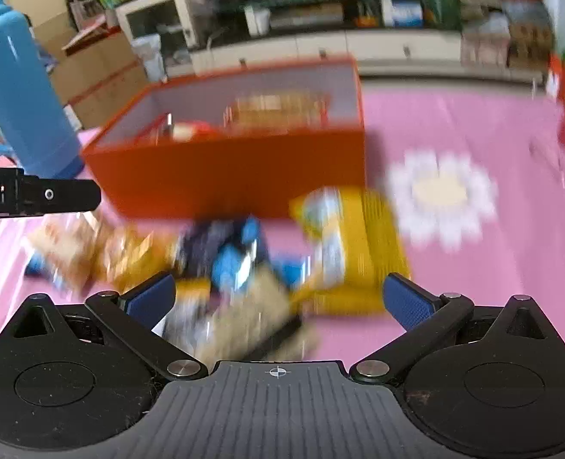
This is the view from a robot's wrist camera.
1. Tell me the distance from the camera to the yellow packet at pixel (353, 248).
220 millimetres.
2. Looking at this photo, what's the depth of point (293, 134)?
230 millimetres.
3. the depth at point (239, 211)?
305 millimetres.
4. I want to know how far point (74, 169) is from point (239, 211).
357 millimetres.
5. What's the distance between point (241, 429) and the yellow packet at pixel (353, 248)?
186 millimetres.
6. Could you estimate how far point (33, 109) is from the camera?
366 millimetres.
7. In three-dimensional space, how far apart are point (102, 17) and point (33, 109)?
1646 millimetres.
